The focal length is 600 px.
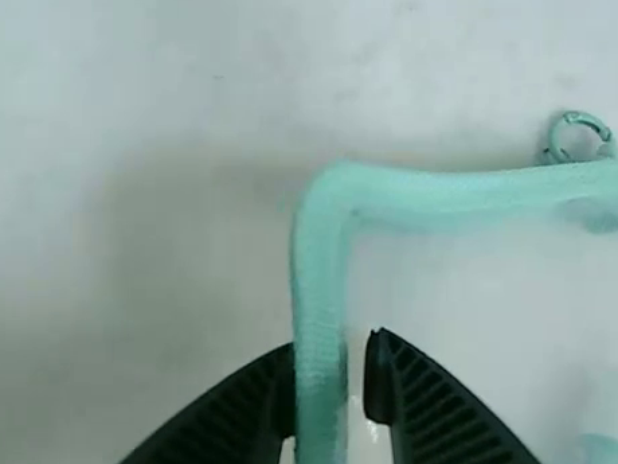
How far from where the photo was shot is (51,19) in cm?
17.9

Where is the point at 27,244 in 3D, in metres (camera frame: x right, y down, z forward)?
(-0.074, 0.003, 0.169)

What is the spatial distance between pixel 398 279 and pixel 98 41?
108 mm

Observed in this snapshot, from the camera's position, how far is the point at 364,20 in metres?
0.20

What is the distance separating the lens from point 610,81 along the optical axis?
0.697 ft

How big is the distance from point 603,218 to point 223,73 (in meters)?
0.13

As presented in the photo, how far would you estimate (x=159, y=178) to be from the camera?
0.18 m

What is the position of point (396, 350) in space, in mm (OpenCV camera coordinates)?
(18, 25, 124)

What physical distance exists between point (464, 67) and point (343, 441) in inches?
5.24

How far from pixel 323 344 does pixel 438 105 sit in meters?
0.10

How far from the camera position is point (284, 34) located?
0.630ft

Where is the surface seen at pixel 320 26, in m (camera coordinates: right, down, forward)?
(0.004, -0.065, 0.195)

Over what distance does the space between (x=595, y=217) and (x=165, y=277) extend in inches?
5.32

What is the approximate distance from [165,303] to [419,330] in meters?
0.07

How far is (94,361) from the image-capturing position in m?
0.17

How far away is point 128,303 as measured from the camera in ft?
0.56

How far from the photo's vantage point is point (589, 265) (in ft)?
0.61

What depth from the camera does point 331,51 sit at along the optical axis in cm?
19.4
